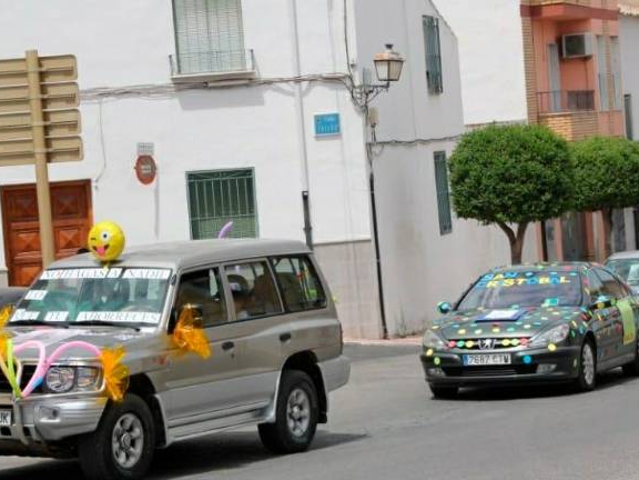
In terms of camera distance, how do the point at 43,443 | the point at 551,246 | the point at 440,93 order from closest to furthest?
the point at 43,443
the point at 440,93
the point at 551,246

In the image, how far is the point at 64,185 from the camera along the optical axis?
2807 centimetres

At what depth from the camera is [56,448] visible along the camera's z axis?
1117cm

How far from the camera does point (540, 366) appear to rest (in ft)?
55.4

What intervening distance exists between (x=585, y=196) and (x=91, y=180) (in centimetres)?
1649

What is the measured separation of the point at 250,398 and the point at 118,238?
1.70m

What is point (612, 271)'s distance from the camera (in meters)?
19.8

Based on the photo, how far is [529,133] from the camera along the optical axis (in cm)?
3150

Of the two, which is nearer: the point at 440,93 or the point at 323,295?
the point at 323,295

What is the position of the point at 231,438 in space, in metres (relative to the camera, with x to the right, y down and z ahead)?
(-0.84, 1.88, 14.86)

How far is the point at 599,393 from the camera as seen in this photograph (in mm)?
17549

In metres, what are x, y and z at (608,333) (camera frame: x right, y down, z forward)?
(3.38, 1.10, 18.27)

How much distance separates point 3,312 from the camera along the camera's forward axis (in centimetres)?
1267

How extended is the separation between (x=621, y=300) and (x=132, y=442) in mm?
9337

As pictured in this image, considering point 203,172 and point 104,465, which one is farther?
point 203,172

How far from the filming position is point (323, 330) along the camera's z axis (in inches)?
549

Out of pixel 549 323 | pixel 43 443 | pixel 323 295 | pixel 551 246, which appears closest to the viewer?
pixel 43 443

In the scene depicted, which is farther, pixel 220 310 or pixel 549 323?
pixel 549 323

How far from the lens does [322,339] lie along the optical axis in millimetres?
13914

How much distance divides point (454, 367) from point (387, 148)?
11.5 meters

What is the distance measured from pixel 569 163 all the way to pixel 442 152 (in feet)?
8.63

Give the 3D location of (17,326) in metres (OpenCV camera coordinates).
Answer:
(-2.38, 0.68, 12.31)

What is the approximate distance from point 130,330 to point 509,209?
65.3ft
